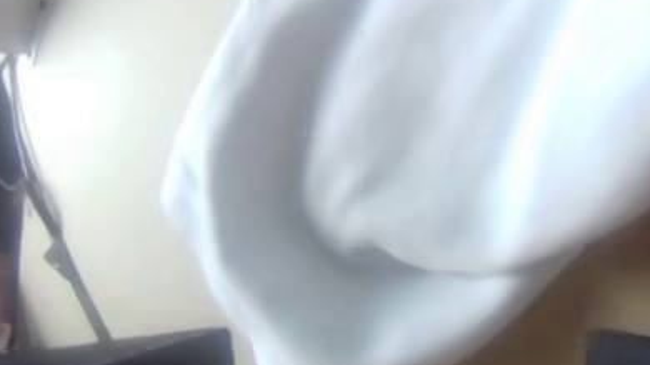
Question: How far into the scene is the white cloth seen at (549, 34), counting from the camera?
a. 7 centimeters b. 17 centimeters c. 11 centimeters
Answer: c

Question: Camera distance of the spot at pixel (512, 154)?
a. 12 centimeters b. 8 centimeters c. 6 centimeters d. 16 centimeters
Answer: a

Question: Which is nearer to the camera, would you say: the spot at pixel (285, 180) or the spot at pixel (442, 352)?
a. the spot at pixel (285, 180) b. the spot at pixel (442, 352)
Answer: b

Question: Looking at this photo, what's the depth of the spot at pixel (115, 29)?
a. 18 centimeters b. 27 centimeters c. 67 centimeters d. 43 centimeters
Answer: b

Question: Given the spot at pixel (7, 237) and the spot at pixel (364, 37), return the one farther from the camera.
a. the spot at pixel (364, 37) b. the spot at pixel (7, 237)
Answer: b

